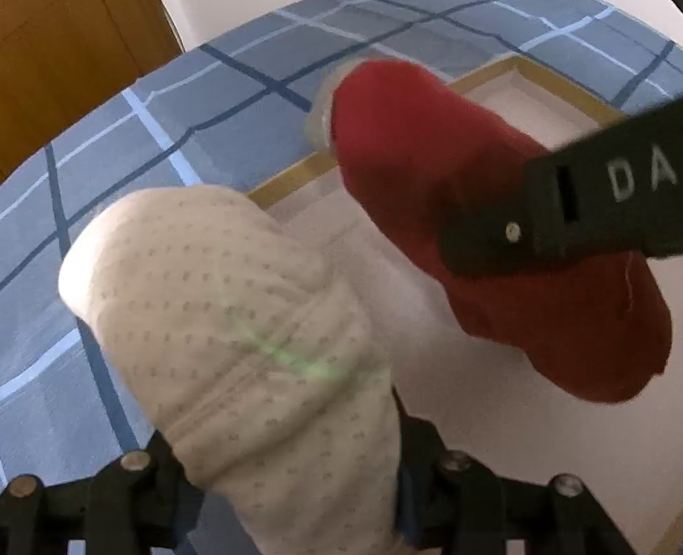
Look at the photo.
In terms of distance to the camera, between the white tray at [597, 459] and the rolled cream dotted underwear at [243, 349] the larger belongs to the white tray.
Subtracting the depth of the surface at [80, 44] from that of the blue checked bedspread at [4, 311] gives -0.562 meters.
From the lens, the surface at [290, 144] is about 0.255 meters away.
